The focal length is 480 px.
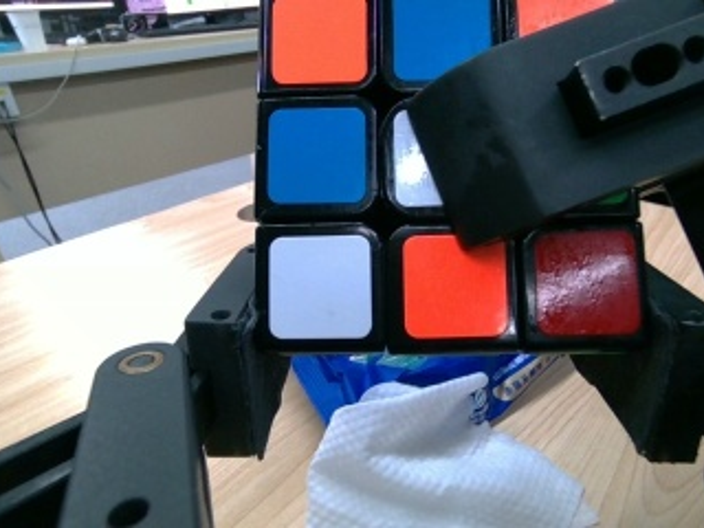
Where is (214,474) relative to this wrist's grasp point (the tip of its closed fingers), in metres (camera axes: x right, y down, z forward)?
(-0.078, 0.092, 0.107)

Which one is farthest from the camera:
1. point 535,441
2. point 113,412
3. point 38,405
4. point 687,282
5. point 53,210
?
point 53,210

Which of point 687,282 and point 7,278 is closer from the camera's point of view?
point 687,282

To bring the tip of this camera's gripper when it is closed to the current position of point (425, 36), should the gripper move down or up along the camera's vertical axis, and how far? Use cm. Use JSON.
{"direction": "up", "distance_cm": 4.1}

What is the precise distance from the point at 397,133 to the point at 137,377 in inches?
2.05

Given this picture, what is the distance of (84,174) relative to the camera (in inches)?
56.93

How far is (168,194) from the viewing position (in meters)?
1.710

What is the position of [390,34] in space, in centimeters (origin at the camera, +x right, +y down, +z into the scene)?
(0.6, -3.6, 7.5)

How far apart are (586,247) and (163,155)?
167.9 cm

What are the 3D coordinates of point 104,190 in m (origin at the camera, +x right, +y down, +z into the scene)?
(-0.750, -0.225, 1.498)

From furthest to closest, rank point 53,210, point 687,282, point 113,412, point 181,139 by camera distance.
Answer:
point 181,139 > point 53,210 > point 687,282 > point 113,412

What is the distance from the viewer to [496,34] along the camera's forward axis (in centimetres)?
8.5

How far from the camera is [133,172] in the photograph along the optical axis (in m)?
1.536

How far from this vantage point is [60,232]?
4.881 feet

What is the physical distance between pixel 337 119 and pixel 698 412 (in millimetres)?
73

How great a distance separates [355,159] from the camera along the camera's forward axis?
7.4cm

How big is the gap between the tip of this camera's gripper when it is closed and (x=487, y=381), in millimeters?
130

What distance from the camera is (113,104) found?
143.1 cm

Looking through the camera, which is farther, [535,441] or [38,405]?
[38,405]

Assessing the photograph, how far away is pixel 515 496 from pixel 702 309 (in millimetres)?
137

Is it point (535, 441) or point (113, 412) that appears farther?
point (535, 441)

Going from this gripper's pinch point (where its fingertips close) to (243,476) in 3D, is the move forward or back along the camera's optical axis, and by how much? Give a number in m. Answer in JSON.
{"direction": "forward", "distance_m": 0.105}

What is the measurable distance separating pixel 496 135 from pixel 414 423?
0.501 ft

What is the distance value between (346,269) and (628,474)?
0.636 feet

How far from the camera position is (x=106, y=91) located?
1409 mm

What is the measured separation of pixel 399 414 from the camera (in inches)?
7.20

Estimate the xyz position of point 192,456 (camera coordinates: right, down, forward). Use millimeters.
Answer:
(-18, 22, 56)
